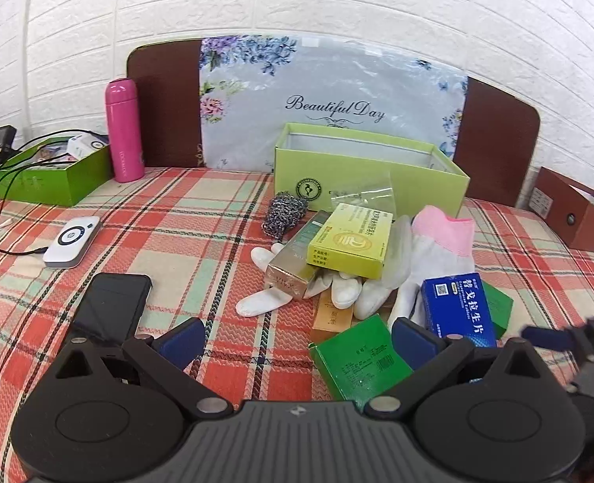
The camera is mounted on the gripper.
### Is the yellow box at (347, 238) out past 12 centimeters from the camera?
Yes

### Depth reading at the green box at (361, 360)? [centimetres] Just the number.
19.2

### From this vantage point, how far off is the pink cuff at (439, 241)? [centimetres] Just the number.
27.9

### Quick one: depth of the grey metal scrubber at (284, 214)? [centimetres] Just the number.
34.4

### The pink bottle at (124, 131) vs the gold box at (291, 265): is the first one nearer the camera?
No

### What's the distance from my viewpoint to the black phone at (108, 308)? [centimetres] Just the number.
23.0

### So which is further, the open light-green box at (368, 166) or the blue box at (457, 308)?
open light-green box

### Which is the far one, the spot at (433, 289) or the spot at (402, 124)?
spot at (402, 124)

